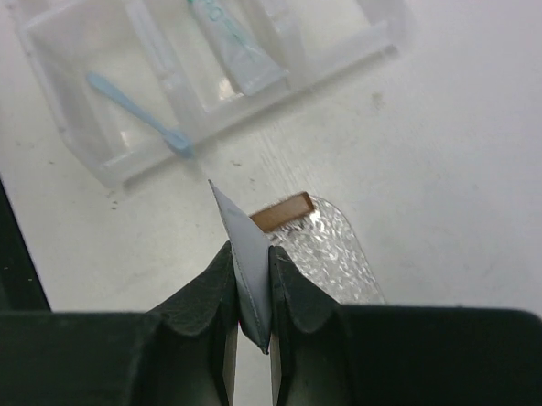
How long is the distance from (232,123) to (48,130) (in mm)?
235

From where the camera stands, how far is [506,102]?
15.67 inches

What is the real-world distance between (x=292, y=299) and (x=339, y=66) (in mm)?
350

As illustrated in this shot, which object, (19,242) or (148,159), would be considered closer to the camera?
(148,159)

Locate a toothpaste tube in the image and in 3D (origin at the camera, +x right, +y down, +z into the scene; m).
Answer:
(237, 47), at (-0.035, -0.165, 0.382)

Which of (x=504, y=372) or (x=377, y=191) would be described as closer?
(x=504, y=372)

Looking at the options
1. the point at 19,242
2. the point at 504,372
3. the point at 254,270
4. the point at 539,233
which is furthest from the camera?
the point at 19,242

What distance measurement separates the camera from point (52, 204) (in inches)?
16.54

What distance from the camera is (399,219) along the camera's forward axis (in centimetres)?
38.9

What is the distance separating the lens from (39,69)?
35.5cm

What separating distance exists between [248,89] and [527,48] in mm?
313

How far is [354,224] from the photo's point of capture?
0.392 metres

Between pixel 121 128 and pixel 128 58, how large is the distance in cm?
8.8

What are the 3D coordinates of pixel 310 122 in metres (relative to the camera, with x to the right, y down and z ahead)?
(0.045, -0.091, 0.411)

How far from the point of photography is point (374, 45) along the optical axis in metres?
0.385

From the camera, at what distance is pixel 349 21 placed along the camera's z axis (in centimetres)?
42.1

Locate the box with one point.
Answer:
(61,45)

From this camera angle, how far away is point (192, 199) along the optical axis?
1.339 feet

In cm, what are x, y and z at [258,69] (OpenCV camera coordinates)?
(-1.3, -13.9, 37.4)
